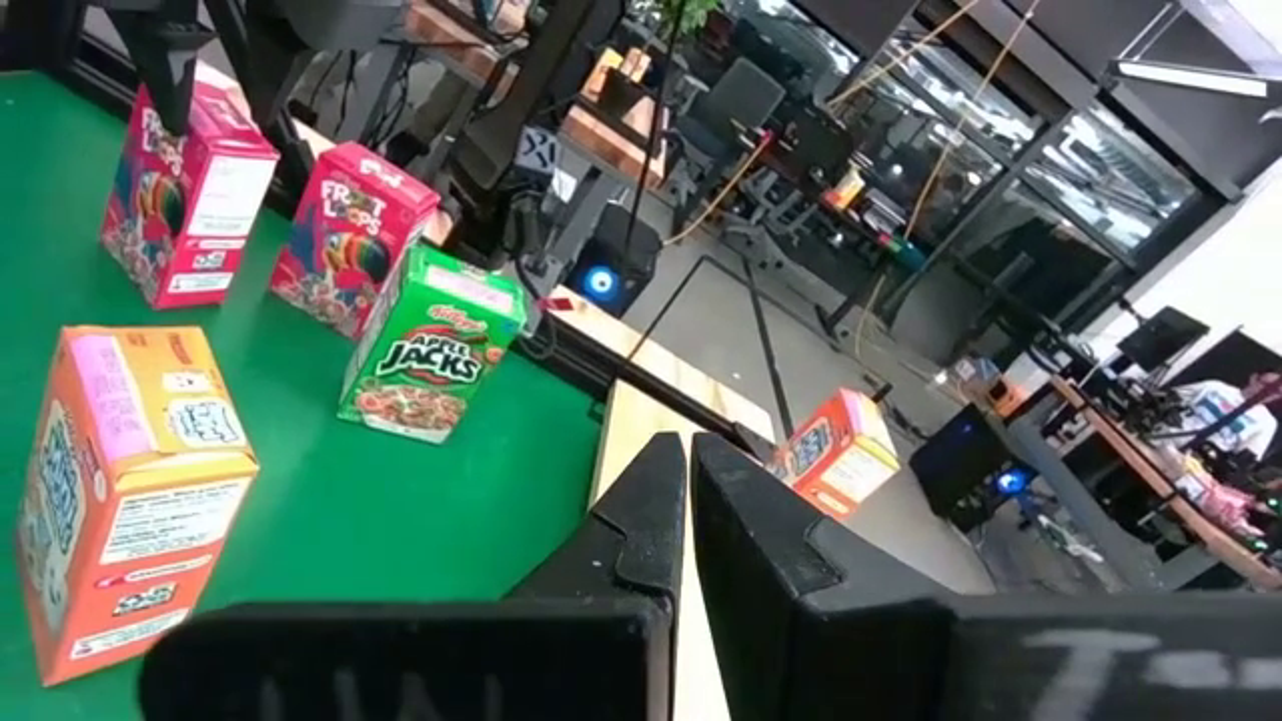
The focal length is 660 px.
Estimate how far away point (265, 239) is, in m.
0.518
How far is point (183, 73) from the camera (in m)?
0.327
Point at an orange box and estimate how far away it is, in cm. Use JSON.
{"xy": [145, 467], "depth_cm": 19.8}
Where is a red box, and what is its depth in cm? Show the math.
Position in the image: (189, 189)
Opposite edges: (149, 302), (220, 91)
Span in the image = √((220 − 149)² + (302 − 91)²) = 223 px
Actual span ≈ 13.5 cm
Depth = focal length × actual span ÷ span in the image = 660 × 13.5 ÷ 223 = 40.0 cm
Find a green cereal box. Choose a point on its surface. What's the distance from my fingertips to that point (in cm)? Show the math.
Where the fingertips would meet: at (698, 469), depth ≈ 10.9 cm
Green cereal box: at (447, 317), depth ≈ 38.8 cm
Forward = object depth − fingertip depth = 38.8 − 10.9 = 27.9 cm
Right of the fingertips ≈ -12.1 cm
Down from the fingertips ≈ -4.2 cm
Total distance = √(forward² + right² + down²) = √(27.9² + (-12.1)² + (-4.2)²) = 30.7 cm
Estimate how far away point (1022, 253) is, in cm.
422.5
